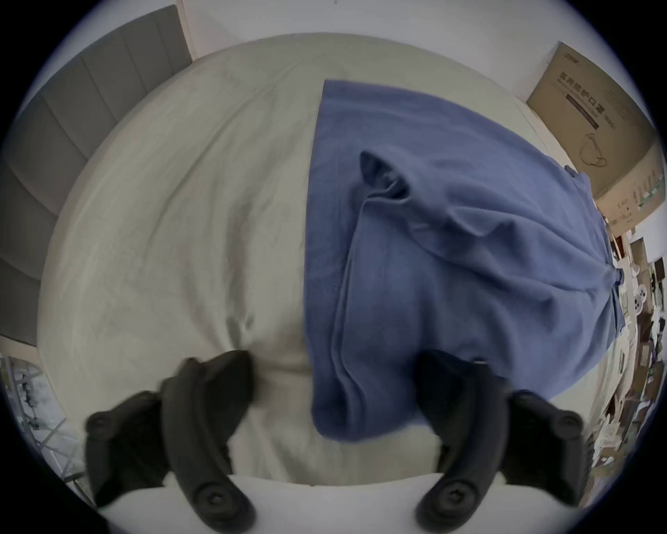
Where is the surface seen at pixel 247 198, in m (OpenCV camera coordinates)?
(-0.046, -0.037, 0.094)

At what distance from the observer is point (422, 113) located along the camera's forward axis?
0.127 m

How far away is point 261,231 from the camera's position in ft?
0.302

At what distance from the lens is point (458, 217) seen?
0.091 m

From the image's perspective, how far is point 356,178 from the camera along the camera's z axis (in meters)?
0.100

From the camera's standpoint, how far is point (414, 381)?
88 millimetres

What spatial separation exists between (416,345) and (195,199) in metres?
0.147

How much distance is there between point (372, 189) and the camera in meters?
0.098

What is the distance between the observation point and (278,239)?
3.63 inches

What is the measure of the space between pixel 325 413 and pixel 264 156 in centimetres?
14.7

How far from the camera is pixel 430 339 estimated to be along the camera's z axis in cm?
8.9

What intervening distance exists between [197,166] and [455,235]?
0.553 ft

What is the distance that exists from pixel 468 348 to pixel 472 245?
56 millimetres

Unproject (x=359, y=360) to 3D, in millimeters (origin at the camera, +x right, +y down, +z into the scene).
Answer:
(12, 43, 86)

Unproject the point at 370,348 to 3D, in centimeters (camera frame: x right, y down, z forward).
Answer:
(1.7, 3.7, 8.6)

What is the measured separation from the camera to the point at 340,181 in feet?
0.328

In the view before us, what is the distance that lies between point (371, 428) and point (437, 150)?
0.178 meters

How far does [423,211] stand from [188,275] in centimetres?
12.2
